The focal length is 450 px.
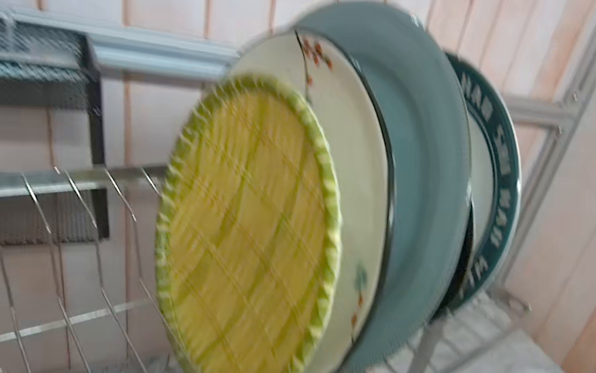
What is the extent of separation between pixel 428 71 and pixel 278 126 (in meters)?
0.085

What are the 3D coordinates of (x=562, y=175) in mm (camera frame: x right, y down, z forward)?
(511, -23, 797)

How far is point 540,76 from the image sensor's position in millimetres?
733

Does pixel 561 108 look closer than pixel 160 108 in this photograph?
No

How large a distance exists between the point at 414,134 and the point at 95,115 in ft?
0.805

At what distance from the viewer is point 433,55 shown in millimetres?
237

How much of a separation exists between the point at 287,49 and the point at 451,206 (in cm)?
13.1

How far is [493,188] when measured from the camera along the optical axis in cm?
29.2

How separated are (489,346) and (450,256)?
627mm

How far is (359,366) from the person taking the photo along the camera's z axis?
235 mm

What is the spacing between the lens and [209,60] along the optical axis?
1.665 ft

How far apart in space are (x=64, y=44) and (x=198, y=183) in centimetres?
19.8

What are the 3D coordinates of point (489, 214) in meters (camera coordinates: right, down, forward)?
(0.131, 0.018, 0.291)

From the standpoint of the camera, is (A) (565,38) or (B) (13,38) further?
(A) (565,38)

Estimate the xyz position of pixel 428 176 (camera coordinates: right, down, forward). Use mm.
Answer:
(69, -5, 233)

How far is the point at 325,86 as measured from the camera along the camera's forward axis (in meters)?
0.261

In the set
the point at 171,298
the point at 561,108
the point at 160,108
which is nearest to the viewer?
the point at 171,298

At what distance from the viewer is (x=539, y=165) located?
0.816 metres

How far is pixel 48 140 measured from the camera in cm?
52.8

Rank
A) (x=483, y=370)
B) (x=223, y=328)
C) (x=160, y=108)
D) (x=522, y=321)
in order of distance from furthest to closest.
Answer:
(x=522, y=321) → (x=483, y=370) → (x=160, y=108) → (x=223, y=328)

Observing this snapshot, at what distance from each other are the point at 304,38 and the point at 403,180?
9.2cm

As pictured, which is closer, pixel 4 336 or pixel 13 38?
pixel 13 38

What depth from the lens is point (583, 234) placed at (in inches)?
29.82
